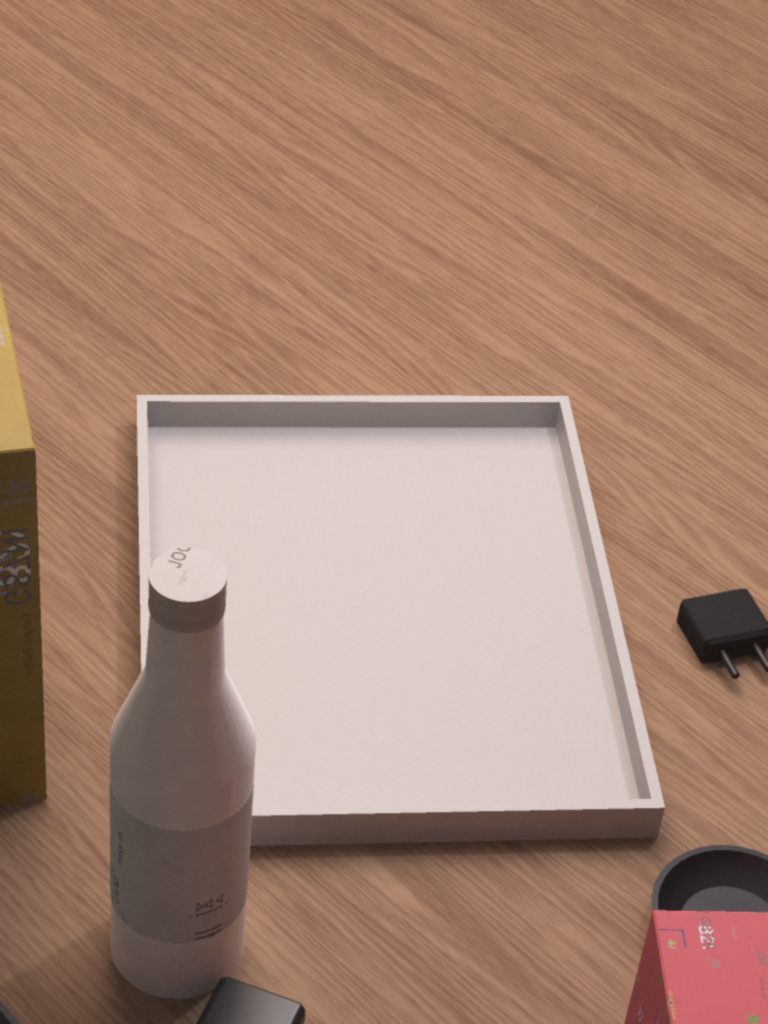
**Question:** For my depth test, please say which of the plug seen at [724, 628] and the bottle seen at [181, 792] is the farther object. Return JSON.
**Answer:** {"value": "plug"}

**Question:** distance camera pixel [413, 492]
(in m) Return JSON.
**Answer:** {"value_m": 1.26}

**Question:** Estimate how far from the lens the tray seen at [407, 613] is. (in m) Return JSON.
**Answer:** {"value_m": 1.19}

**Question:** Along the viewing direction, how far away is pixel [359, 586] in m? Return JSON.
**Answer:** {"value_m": 1.20}

